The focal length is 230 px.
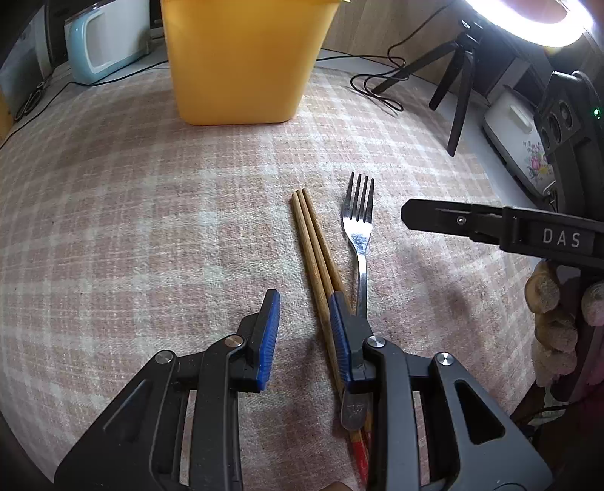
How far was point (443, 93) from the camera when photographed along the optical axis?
0.921ft

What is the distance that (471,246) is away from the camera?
19.5 cm

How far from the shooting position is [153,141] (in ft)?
0.54

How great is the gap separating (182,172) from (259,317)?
12.9cm

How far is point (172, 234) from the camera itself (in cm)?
13.5

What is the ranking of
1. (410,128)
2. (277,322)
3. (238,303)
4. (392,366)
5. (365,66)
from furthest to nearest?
(365,66), (410,128), (238,303), (277,322), (392,366)

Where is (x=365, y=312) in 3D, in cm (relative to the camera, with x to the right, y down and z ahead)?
(3.9, 4.6, 13.8)

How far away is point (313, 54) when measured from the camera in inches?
5.57

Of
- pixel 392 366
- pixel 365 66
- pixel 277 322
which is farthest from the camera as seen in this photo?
pixel 365 66

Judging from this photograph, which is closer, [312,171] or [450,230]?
[450,230]

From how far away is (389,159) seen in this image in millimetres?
218

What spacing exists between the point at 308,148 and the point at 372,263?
0.370 ft

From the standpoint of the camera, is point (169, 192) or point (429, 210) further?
point (169, 192)

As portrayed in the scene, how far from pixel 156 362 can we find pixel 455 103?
27.06 inches

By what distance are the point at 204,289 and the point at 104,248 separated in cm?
8.2

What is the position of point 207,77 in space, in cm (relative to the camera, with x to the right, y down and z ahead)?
(-7.3, -12.3, 13.5)

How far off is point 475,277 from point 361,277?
132 millimetres

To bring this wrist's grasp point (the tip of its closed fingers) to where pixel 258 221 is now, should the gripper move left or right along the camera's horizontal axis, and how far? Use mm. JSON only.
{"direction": "left", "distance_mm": 30}

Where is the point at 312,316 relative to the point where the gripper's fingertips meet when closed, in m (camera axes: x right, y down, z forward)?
(0.005, 0.012, 0.004)

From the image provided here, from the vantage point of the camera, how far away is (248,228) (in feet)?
0.49

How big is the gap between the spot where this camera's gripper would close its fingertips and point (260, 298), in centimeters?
2.5

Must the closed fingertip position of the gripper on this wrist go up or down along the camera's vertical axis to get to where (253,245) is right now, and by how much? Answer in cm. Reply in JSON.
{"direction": "up", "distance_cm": 3.1}

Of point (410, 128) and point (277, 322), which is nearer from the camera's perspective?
point (277, 322)

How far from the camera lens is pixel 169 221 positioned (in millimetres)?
138

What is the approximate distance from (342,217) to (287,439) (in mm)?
155

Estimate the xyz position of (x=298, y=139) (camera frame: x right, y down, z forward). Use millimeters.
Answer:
(-4, -91, 199)

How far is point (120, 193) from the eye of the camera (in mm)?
136
